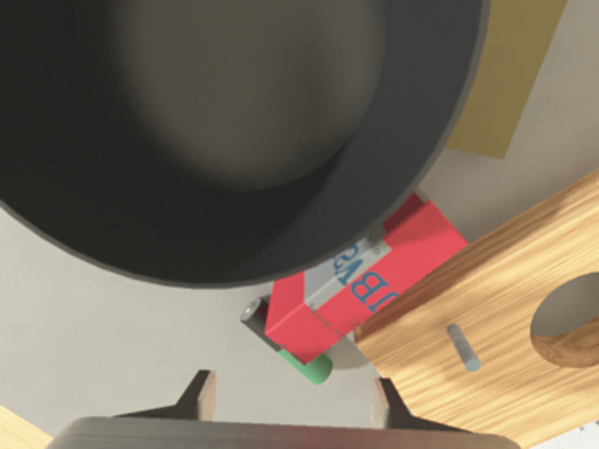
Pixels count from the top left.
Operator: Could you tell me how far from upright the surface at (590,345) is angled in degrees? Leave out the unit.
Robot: 0
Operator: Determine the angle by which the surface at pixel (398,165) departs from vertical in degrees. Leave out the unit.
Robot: 3
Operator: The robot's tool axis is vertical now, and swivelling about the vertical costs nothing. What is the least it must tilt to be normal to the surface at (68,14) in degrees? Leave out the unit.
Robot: 72
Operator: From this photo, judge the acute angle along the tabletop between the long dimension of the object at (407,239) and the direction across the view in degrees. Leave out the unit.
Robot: 44
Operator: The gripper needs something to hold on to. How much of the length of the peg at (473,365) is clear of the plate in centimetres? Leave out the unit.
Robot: 2.1
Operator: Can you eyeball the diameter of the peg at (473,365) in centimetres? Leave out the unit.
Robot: 0.6
